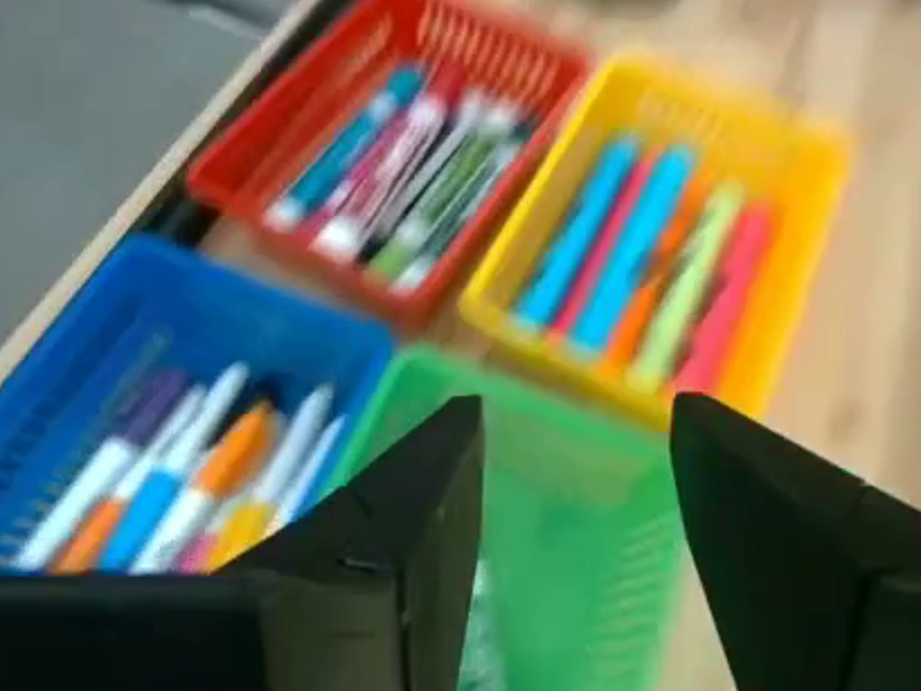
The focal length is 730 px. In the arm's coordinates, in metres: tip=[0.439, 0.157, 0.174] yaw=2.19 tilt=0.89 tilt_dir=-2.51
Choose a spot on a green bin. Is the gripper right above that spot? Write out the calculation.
Green bin: pixel (582, 545)
Spot straight below the gripper: (556, 617)
Offset right in the image ≈ 0.010 m
Offset up in the image ≈ 0.026 m
Image right, in the arm's axes = (cos(yaw), sin(yaw)) = (cos(2.19), sin(2.19)) = (-0.580, 0.814)
Image up, in the arm's axes = (-sin(yaw), cos(yaw)) = (-0.814, -0.580)
Move = offset right * image right + offset up * image up = 0.010 * (-0.580, 0.814) + 0.026 * (-0.814, -0.580) = (-0.027, -0.007) m
Target = tip + move = (0.439, 0.157) + (-0.027, -0.007) = (0.412, 0.150) m
Distance to move = sqrt((-0.027)^2 + (-0.007)^2) = 0.028 m
Lined up (within 0.02 m)? 0.028 >= 0.02, so no
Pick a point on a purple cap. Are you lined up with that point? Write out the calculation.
Purple cap: pixel (161, 395)
Spot straight below the gripper: (556, 617)
Offset right in the image ≈ -0.154 m
Offset up in the image ≈ 0.078 m
Image right, in the arm's axes = (cos(yaw), sin(yaw)) = (cos(2.19), sin(2.19)) = (-0.580, 0.814)
Image up, in the arm's axes = (-sin(yaw), cos(yaw)) = (-0.814, -0.580)
Move = offset right * image right + offset up * image up = -0.154 * (-0.580, 0.814) + 0.078 * (-0.814, -0.580) = (0.026, -0.171) m
Target = tip + move = (0.439, 0.157) + (0.026, -0.171) = (0.465, -0.014) m
Distance to move = sqrt(0.026^2 + (-0.171)^2) = 0.173 m
Lined up (within 0.02 m)? 0.173 >= 0.02, so no
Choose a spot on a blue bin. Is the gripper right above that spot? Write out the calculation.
Blue bin: pixel (165, 311)
Spot straight below the gripper: (556, 617)
Offset right in the image ≈ -0.155 m
Offset up in the image ≈ 0.109 m
Image right, in the arm's axes = (cos(yaw), sin(yaw)) = (cos(2.19), sin(2.19)) = (-0.580, 0.814)
Image up, in the arm's axes = (-sin(yaw), cos(yaw)) = (-0.814, -0.580)
Move = offset right * image right + offset up * image up = -0.155 * (-0.580, 0.814) + 0.109 * (-0.814, -0.580) = (0.001, -0.189) m
Target = tip + move = (0.439, 0.157) + (0.001, -0.189) = (0.440, -0.032) m
Distance to move = sqrt(0.001^2 + (-0.189)^2) = 0.189 m
Lined up (within 0.02 m)? 0.189 >= 0.02, so no
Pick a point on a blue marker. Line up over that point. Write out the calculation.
Blue marker: pixel (566, 253)
Spot straight below the gripper: (556, 617)
Offset right in the image ≈ 0.008 m
Offset up in the image ≈ 0.143 m
Image right, in the arm's axes = (cos(yaw), sin(yaw)) = (cos(2.19), sin(2.19)) = (-0.580, 0.814)
Image up, in the arm's axes = (-sin(yaw), cos(yaw)) = (-0.814, -0.580)
Move = offset right * image right + offset up * image up = 0.008 * (-0.580, 0.814) + 0.143 * (-0.814, -0.580) = (-0.121, -0.076) m
Target = tip + move = (0.439, 0.157) + (-0.121, -0.076) = (0.318, 0.081) m
Distance to move = sqrt((-0.121)^2 + (-0.076)^2) = 0.143 m
Already lined up (within 0.02 m)? 0.143 >= 0.02, so no
